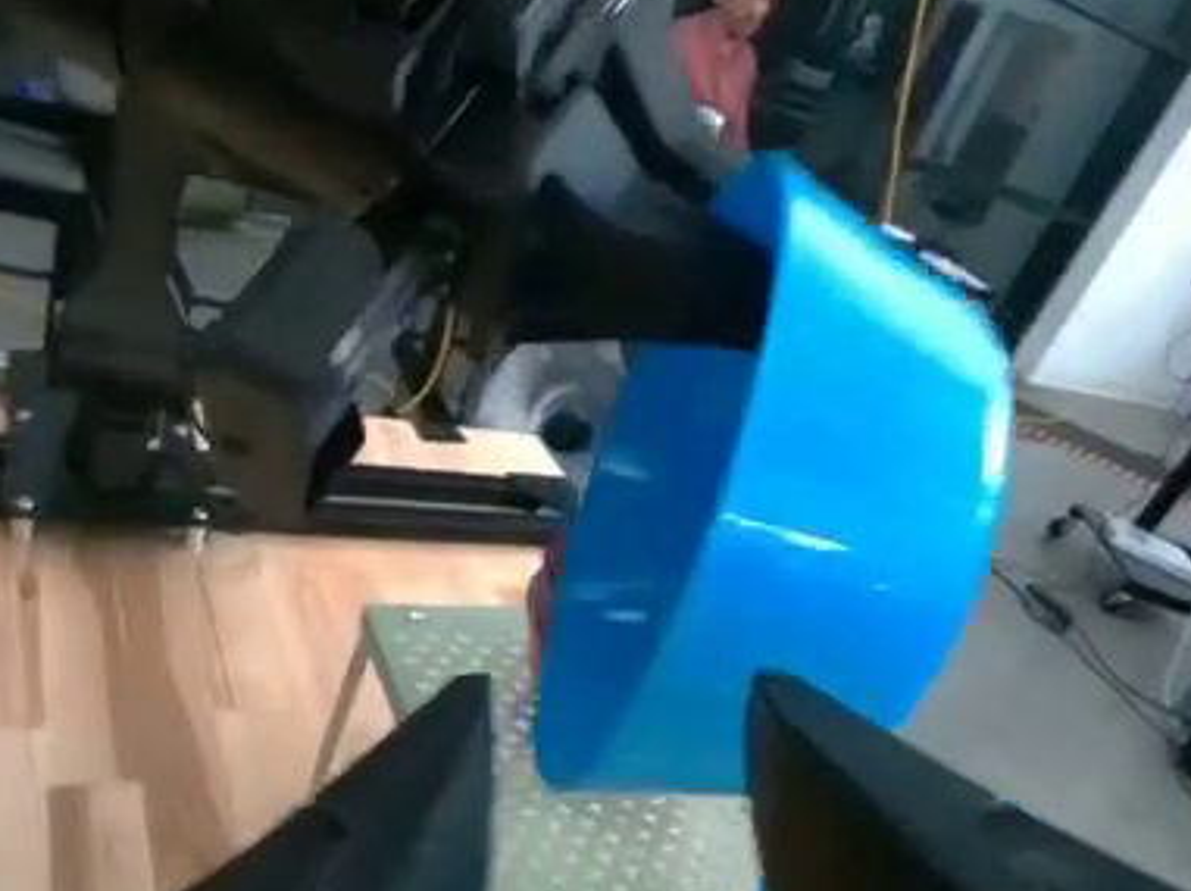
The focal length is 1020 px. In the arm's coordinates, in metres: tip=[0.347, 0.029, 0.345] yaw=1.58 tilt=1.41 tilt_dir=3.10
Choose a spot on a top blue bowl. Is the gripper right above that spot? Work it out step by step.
Top blue bowl: at (783, 533)
Where the gripper would land: below the picture
Error right in the picture ≈ 0.042 m
Error up in the picture ≈ 0.081 m
Picture right, in the arm's axes = (cos(yaw), sin(yaw)) = (cos(1.58), sin(1.58)) = (-0.009, 1.000)
Picture up, in the arm's axes = (-sin(yaw), cos(yaw)) = (-1.000, -0.009)
Move = error right × picture right + error up × picture up = 0.042 × (-0.009, 1.000) + 0.081 × (-1.000, -0.009) = (-0.081, 0.041) m
Target = tip + move = (0.347, 0.029) + (-0.081, 0.041) = (0.266, 0.070) m
Length of the move = √((-0.081)² + 0.041²) = 0.091 m
Lined up (within 0.02 m)? 0.091 ≥ 0.02, so no
